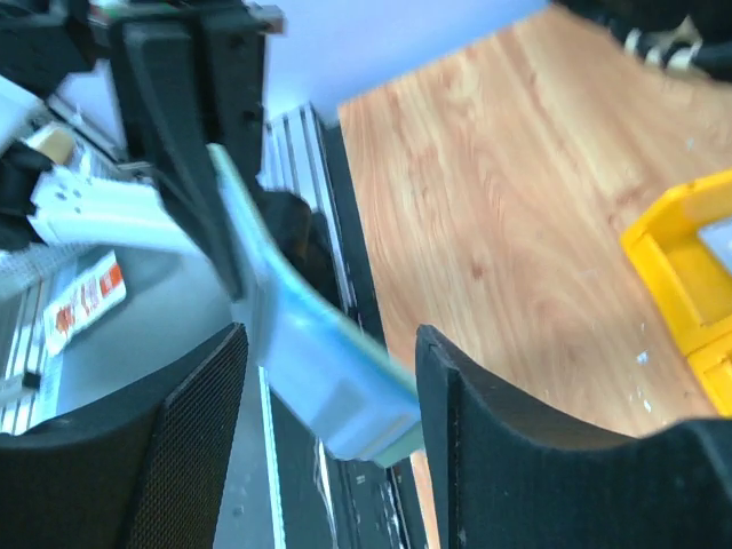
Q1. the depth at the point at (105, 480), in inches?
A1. 2.4 inches

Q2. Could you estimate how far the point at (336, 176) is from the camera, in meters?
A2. 0.687 meters

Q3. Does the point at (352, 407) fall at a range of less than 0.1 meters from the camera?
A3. no

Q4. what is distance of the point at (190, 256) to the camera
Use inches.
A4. 27.8 inches

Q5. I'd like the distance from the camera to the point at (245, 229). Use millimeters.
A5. 213 millimeters

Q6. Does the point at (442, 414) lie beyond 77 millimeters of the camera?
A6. yes

